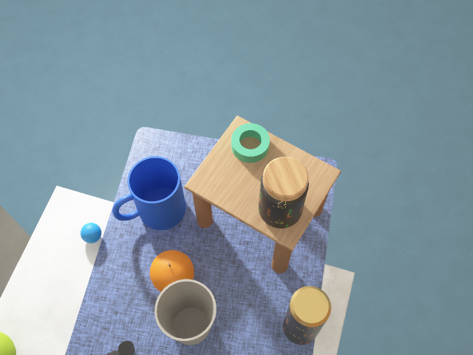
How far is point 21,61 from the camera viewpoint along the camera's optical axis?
1.95 metres

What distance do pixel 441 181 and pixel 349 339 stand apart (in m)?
0.58

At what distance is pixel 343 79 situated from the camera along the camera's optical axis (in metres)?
1.91

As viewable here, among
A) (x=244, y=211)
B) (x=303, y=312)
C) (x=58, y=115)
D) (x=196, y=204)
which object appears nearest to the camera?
(x=303, y=312)

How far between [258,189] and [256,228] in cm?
5.8

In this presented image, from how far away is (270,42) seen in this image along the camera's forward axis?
78.04 inches

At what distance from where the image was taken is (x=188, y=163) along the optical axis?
96.1cm

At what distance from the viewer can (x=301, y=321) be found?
0.71m

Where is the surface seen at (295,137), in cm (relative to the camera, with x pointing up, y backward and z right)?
(13.0, -180.9, 19.0)

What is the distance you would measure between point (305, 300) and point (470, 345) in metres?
1.01

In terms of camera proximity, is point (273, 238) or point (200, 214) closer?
point (273, 238)

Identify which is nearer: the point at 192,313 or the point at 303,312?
the point at 303,312

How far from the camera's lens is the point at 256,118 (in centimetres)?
184.1

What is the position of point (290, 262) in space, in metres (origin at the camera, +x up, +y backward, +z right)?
(-0.134, -0.882, 0.084)

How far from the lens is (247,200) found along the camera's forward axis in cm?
78.1

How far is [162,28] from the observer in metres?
2.01

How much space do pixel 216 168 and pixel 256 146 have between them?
67mm
